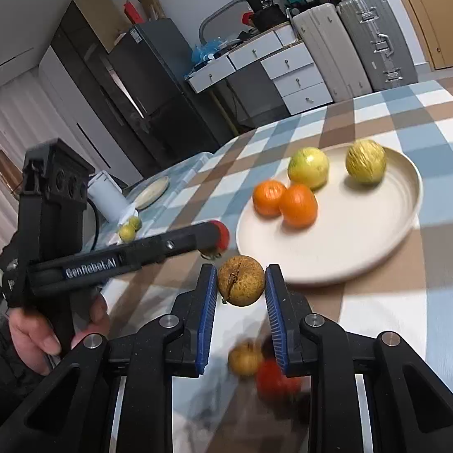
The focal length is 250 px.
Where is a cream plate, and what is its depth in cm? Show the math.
Location: (155, 191)
Endpoints: (135, 206), (168, 179)
Apparent span = √((168 − 135)² + (206 − 179)²) = 43 px
Actual span ≈ 19.1 cm
Depth = focal length × actual span / apparent span = 250 × 19.1 / 43 = 111.0 cm
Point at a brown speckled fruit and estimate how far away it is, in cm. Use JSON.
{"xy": [240, 275], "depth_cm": 11.4}
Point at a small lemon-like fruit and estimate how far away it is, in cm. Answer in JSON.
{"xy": [366, 157], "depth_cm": 24.0}
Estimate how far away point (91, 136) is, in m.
3.234
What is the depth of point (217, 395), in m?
0.170
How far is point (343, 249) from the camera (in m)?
0.223
